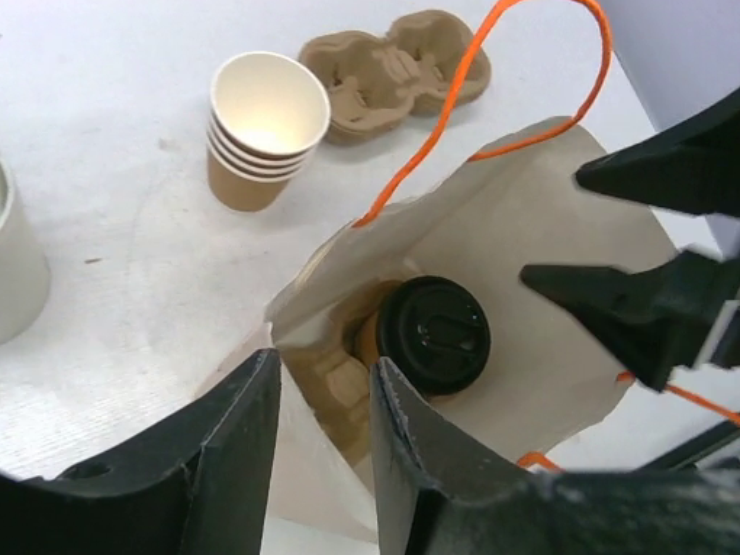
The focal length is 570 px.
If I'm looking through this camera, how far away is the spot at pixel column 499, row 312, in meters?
0.421m

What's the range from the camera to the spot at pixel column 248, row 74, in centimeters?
44.0cm

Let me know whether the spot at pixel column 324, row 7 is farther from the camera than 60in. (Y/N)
N

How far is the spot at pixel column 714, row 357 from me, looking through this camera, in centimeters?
21.2cm

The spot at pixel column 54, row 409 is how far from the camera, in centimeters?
41.3cm

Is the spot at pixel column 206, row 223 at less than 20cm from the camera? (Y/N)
N

